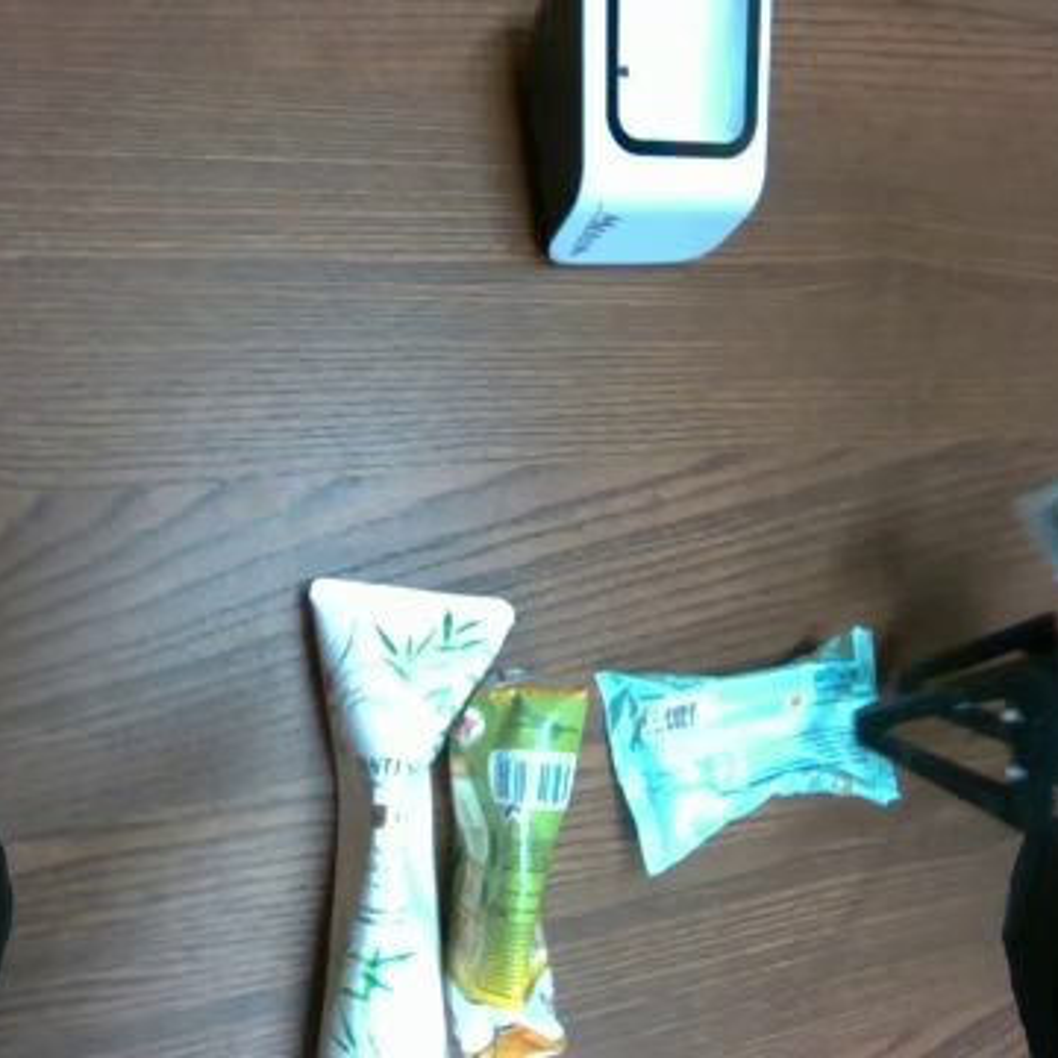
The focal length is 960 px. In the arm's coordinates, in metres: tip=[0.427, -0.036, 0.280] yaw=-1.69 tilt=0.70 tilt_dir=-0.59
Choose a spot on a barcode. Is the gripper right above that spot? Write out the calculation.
Barcode: pixel (530, 774)
Spot straight below the gripper: (213, 729)
Gap right in the picture ≈ 0.105 m
Gap up in the picture ≈ -0.015 m
Picture right, in the arm's axes = (cos(yaw), sin(yaw)) = (cos(-1.69), sin(-1.69)) = (-0.119, -0.993)
Picture up, in the arm's axes = (-sin(yaw), cos(yaw)) = (0.993, -0.119)
Move = gap right · picture right + gap up · picture up = 0.105 · (-0.119, -0.993) + (-0.015) · (0.993, -0.119) = (-0.027, -0.102) m
Target = tip + move = (0.427, -0.036) + (-0.027, -0.102) = (0.400, -0.138) m
Distance to move = √((-0.027)² + (-0.102)²) = 0.106 m
Lined up (within 0.02 m)? 0.106 ≥ 0.02, so no
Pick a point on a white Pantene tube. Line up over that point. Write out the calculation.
White Pantene tube: pixel (407, 642)
Spot straight below the gripper: (213, 729)
Gap right in the picture ≈ 0.068 m
Gap up in the picture ≈ 0.033 m
Picture right, in the arm's axes = (cos(yaw), sin(yaw)) = (cos(-1.69), sin(-1.69)) = (-0.119, -0.993)
Picture up, in the arm's axes = (-sin(yaw), cos(yaw)) = (0.993, -0.119)
Move = gap right · picture right + gap up · picture up = 0.068 · (-0.119, -0.993) + 0.033 · (0.993, -0.119) = (0.025, -0.071) m
Target = tip + move = (0.427, -0.036) + (0.025, -0.071) = (0.452, -0.107) m
Distance to move = √(0.025² + (-0.071)²) = 0.075 m
Lined up already (within 0.02 m)? 0.075 ≥ 0.02, so no
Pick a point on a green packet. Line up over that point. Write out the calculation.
Green packet: pixel (739, 739)
Spot straight below the gripper: (213, 729)
Gap right in the picture ≈ 0.216 m
Gap up in the picture ≈ -0.005 m
Picture right, in the arm's axes = (cos(yaw), sin(yaw)) = (cos(-1.69), sin(-1.69)) = (-0.119, -0.993)
Picture up, in the arm's axes = (-sin(yaw), cos(yaw)) = (0.993, -0.119)
Move = gap right · picture right + gap up · picture up = 0.216 · (-0.119, -0.993) + (-0.005) · (0.993, -0.119) = (-0.031, -0.214) m
Target = tip + move = (0.427, -0.036) + (-0.031, -0.214) = (0.396, -0.250) m
Distance to move = √((-0.031)² + (-0.214)²) = 0.216 m
Lined up already (within 0.02 m)? 0.216 ≥ 0.02, so no
